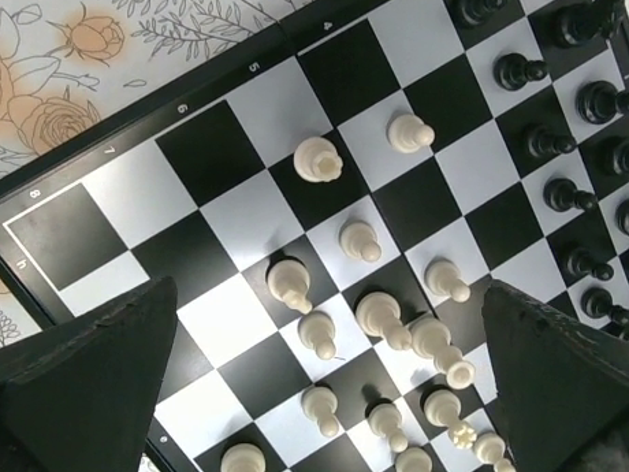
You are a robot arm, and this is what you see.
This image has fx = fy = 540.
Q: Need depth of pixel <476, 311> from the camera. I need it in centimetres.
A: 24.9 centimetres
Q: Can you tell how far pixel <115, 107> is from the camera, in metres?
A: 0.214 metres
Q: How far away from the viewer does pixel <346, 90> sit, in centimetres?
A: 21.3 centimetres
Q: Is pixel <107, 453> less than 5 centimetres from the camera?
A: no
